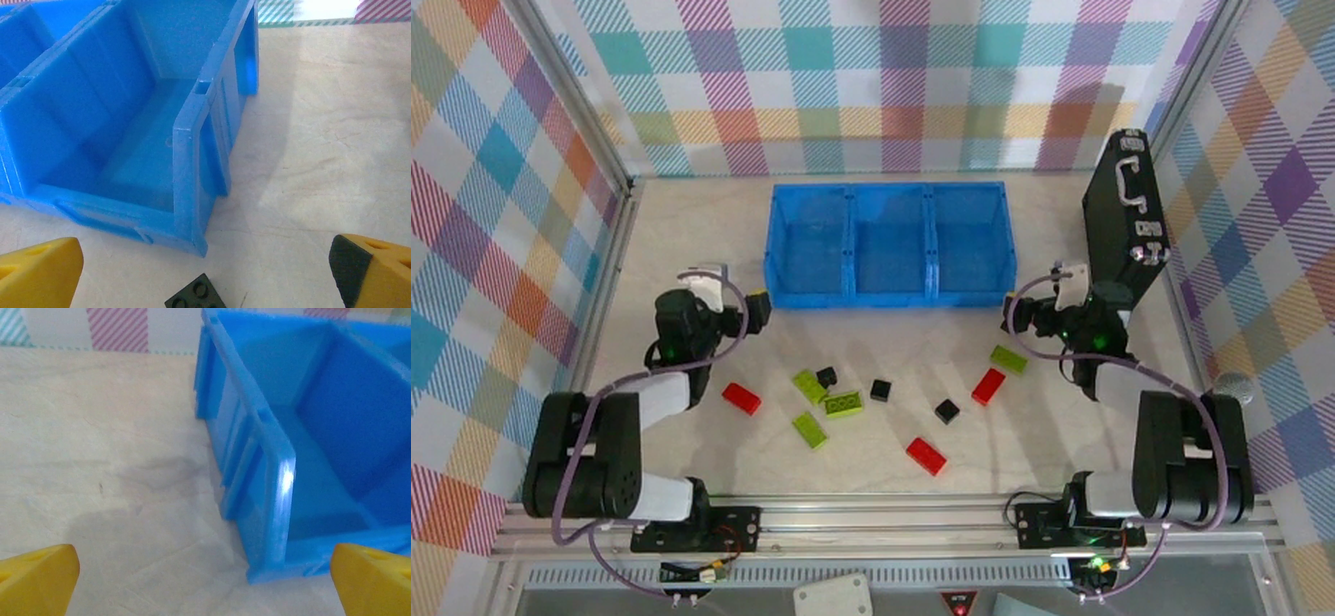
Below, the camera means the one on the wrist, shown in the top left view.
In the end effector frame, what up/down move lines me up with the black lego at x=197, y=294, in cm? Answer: 8.2 down
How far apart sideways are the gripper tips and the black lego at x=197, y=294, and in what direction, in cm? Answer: 0.5 to the left
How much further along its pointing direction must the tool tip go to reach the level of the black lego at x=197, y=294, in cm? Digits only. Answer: 3.9
